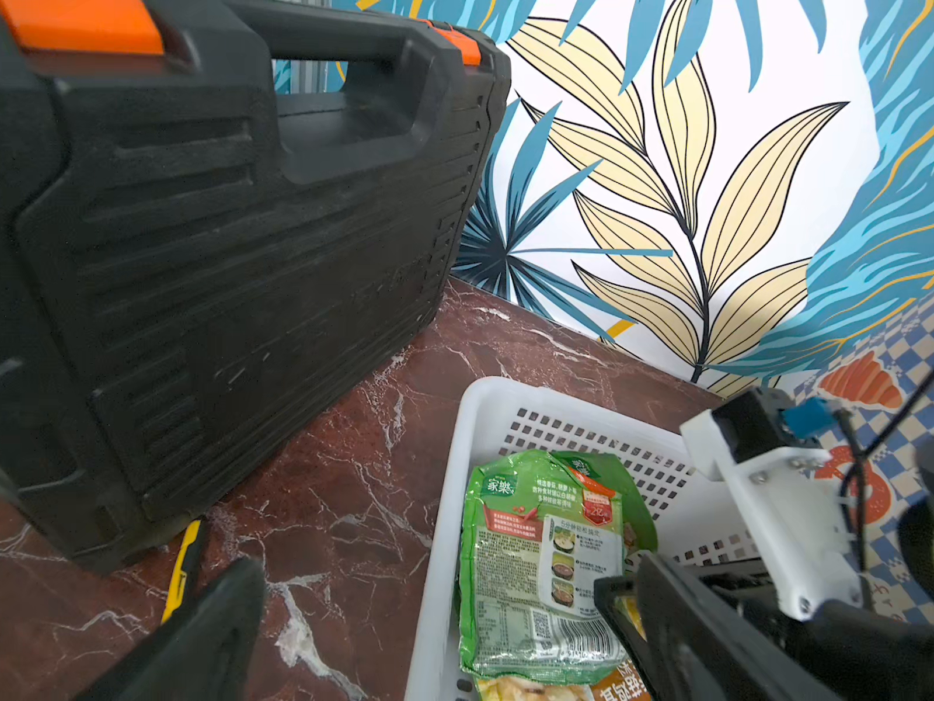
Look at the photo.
Operator: Camera distance of the small green packet @ (599,465)?
(A) 54 centimetres
(B) 33 centimetres
(C) 20 centimetres
Robot: (B) 33 centimetres
Operator: Work out how far the gripper fingertips are from the white perforated basket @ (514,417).
(A) 40 centimetres
(B) 23 centimetres
Robot: (B) 23 centimetres
Operator: Gripper needs to go left or right to reach the small green packet @ (599,465)?
(A) right
(B) left
Robot: (A) right
Operator: In the wrist view, how should the gripper be shifted to sit in line with the black case @ (175,246)?
(A) 11 centimetres left and 5 centimetres up
(B) 11 centimetres right and 5 centimetres down
(C) 11 centimetres right and 5 centimetres up
(D) 11 centimetres left and 5 centimetres down
Robot: (A) 11 centimetres left and 5 centimetres up
